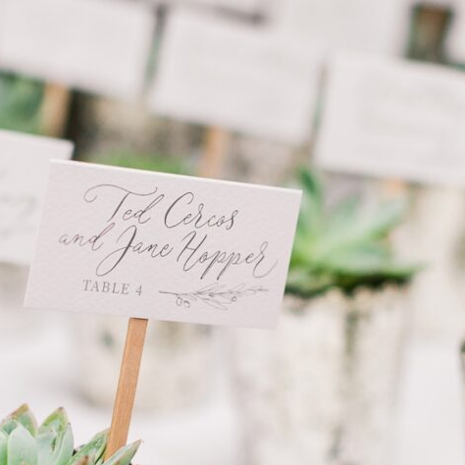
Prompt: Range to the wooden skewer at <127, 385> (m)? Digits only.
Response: 0.546

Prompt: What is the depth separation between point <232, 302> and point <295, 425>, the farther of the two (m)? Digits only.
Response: 0.168

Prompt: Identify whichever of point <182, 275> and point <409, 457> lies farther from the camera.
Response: point <409, 457>

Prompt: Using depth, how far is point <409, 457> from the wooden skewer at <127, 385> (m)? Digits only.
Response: 0.271

